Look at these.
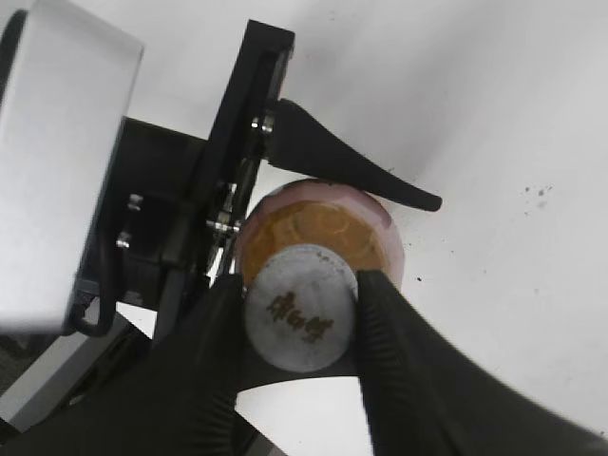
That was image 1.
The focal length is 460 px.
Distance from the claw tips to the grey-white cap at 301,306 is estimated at 1.1 centimetres.
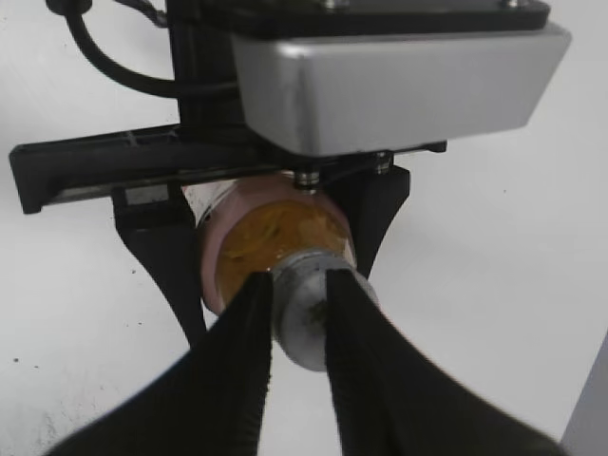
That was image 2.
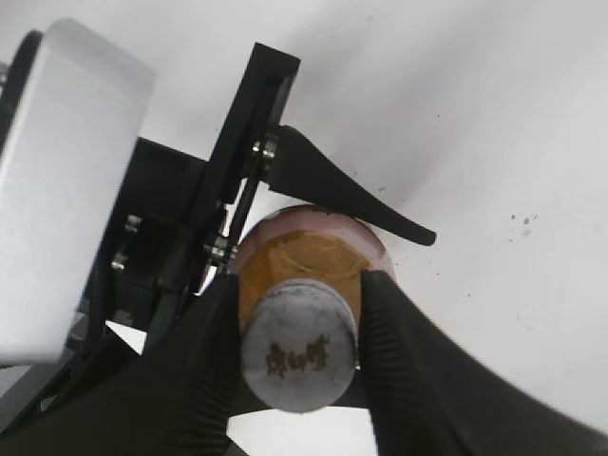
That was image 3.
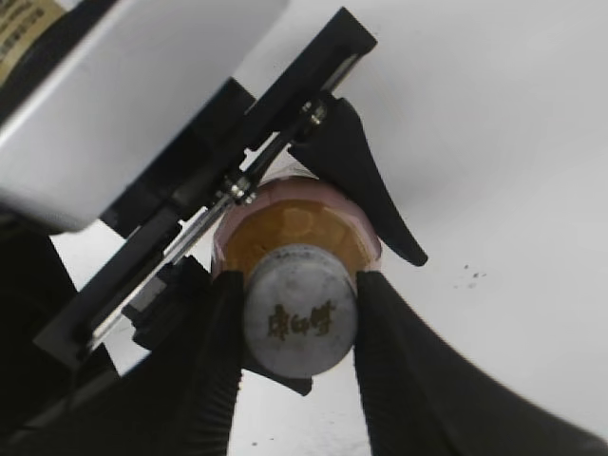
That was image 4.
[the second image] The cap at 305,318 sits 0.9 centimetres from the gripper's fingertips.
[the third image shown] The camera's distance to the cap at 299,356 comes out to 11.0 centimetres.
